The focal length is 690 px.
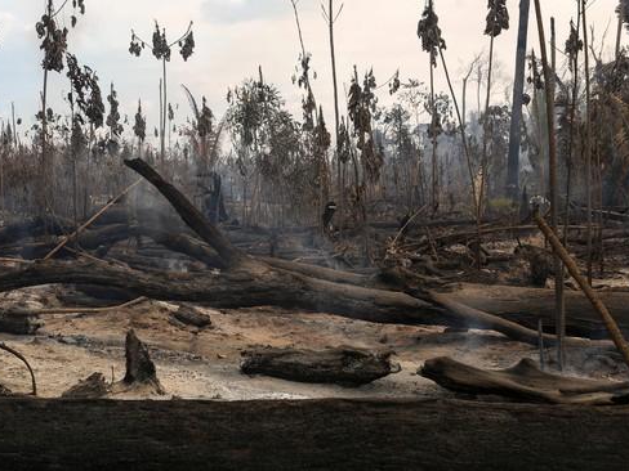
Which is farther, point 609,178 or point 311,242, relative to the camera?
point 609,178

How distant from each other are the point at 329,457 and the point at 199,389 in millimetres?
1760

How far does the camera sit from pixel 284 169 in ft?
39.2

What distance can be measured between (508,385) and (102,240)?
16.6ft

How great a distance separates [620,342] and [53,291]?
5820 millimetres

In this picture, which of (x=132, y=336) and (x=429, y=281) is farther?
(x=429, y=281)

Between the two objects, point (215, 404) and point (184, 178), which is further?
point (184, 178)

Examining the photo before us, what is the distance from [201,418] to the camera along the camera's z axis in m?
1.85

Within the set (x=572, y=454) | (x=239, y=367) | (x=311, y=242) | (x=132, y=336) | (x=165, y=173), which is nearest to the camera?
(x=572, y=454)

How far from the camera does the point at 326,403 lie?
191cm

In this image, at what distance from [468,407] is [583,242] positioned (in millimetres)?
6053

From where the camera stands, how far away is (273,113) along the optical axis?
1235 cm

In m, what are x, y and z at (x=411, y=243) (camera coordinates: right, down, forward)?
(1.03, 0.09, 7.38)

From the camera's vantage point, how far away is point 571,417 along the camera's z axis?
188cm

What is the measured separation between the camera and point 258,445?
1826 mm

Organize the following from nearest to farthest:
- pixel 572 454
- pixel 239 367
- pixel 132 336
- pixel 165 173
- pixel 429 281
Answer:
pixel 572 454 → pixel 132 336 → pixel 239 367 → pixel 429 281 → pixel 165 173

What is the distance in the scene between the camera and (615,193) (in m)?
12.1

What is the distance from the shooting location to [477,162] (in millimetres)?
21987

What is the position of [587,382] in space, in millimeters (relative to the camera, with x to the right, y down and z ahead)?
(1038, 563, 2687)

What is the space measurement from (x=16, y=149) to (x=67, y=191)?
110cm

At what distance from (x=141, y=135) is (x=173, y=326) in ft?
21.4

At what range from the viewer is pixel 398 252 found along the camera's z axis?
6.89 m

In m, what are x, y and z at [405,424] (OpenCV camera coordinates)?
(0.24, 0.51, 1.87)
